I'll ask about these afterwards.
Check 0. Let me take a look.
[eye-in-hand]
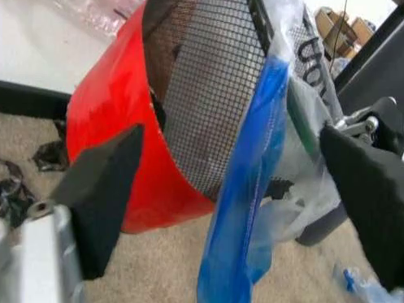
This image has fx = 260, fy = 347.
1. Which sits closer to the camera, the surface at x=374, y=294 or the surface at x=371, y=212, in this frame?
The nearer to the camera, of the surface at x=374, y=294 and the surface at x=371, y=212, is the surface at x=371, y=212.
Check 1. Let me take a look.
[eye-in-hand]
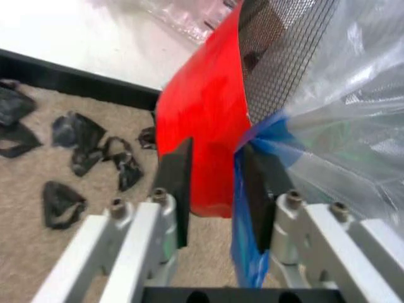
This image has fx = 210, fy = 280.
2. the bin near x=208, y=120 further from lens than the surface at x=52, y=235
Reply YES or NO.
NO
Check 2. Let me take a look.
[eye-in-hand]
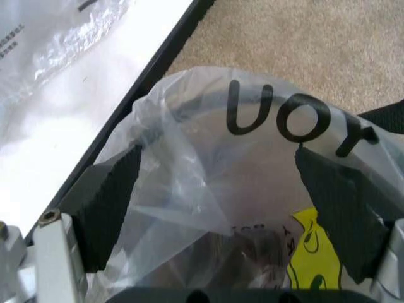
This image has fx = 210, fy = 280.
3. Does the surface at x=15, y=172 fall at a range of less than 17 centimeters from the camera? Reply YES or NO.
NO
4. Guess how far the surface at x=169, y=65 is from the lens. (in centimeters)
Looking through the camera, the surface at x=169, y=65 is about 46.5 centimeters away.
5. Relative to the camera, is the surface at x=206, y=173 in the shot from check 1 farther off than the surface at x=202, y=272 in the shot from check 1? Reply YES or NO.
NO
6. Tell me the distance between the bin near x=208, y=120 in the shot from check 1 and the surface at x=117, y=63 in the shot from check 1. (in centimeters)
The segment joining the bin near x=208, y=120 in the shot from check 1 and the surface at x=117, y=63 in the shot from check 1 has a length of 30.4 centimeters.
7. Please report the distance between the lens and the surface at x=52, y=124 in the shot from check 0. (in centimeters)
The surface at x=52, y=124 in the shot from check 0 has a depth from the camera of 50.1 centimeters.
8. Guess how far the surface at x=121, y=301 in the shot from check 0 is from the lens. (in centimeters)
The surface at x=121, y=301 in the shot from check 0 lies at roughly 43.0 centimeters from the camera.
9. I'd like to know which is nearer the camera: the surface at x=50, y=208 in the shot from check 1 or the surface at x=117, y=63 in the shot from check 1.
Of the surface at x=50, y=208 in the shot from check 1 and the surface at x=117, y=63 in the shot from check 1, the one in front from the camera's view is the surface at x=50, y=208 in the shot from check 1.
